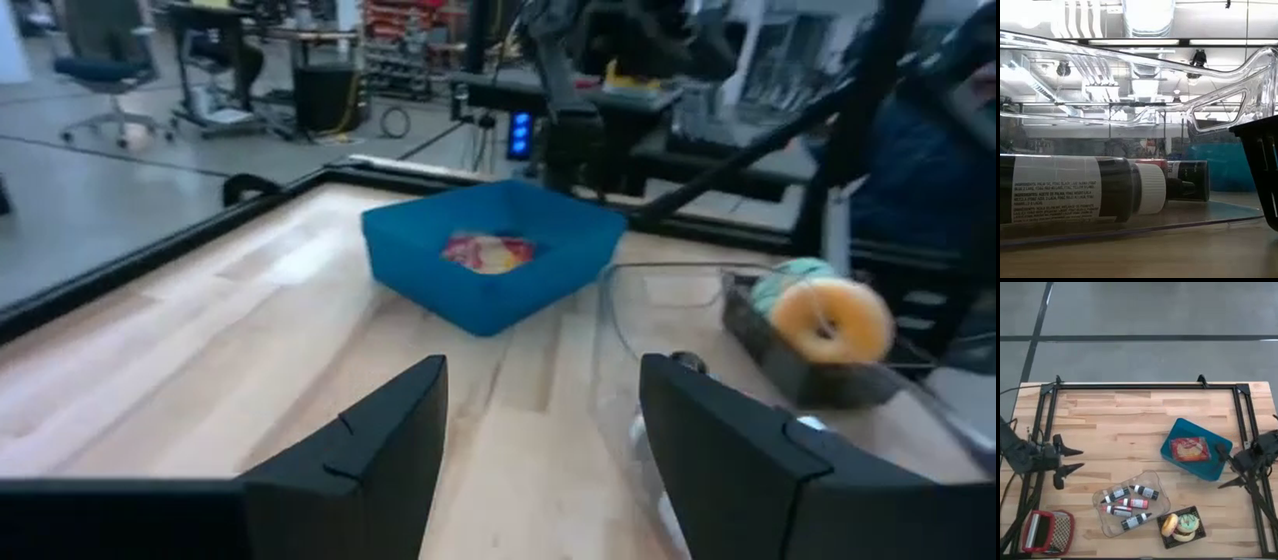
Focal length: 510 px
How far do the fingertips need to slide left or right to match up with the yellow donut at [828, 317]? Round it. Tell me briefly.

Roughly 10 in to the right.

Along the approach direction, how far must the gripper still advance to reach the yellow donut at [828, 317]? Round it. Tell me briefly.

Still 10 in.

